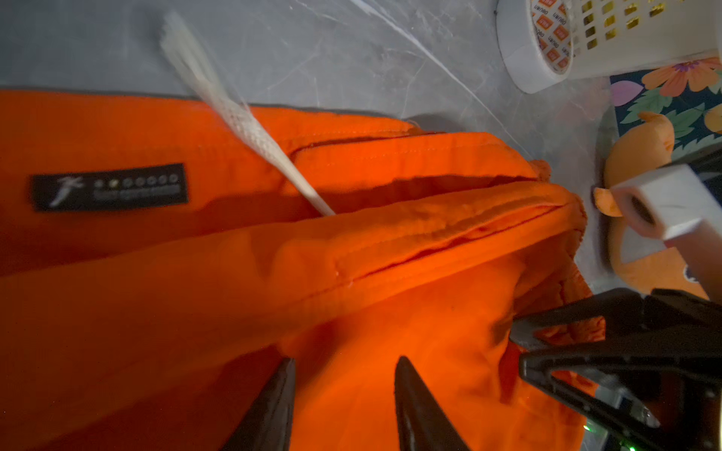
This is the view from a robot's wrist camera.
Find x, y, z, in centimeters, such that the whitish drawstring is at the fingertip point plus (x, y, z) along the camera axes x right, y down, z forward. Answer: [-3.9, -9.1, 0.3]
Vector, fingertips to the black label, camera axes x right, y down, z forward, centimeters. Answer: [-7.8, -6.4, -1.0]
